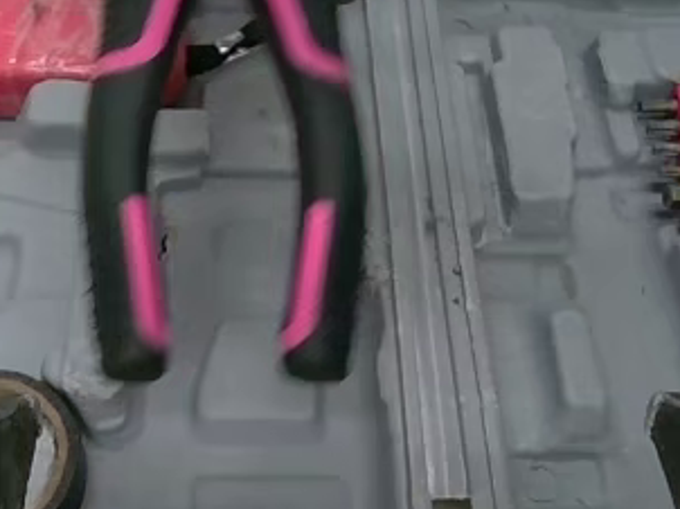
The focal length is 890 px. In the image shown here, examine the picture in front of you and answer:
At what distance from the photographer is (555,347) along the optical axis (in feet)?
0.655

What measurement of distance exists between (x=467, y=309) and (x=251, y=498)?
0.062 metres

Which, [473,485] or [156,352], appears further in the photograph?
[473,485]

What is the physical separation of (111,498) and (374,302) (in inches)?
2.85

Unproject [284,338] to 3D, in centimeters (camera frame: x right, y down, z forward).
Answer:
(-0.9, 1.4, 14.5)

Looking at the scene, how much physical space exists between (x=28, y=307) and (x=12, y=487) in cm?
11.5

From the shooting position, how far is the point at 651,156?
237 millimetres

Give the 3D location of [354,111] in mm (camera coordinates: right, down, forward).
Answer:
(3, -25, 164)

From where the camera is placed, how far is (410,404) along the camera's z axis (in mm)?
186

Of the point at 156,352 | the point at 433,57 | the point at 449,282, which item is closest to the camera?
the point at 156,352

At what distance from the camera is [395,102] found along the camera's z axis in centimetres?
23.4

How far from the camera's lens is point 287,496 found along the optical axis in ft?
0.579

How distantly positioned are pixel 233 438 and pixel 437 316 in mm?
52

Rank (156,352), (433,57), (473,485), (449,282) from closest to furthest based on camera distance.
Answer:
1. (156,352)
2. (473,485)
3. (449,282)
4. (433,57)

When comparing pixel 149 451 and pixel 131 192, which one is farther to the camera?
pixel 149 451

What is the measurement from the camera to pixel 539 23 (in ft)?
0.869

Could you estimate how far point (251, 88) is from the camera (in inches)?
9.55

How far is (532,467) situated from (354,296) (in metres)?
0.062

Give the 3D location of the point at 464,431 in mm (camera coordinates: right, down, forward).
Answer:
(25, 36, 180)

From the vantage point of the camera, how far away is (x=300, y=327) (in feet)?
0.471

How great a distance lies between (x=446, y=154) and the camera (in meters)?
0.222

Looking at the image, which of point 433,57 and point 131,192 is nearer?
point 131,192

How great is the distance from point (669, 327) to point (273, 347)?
0.091 metres
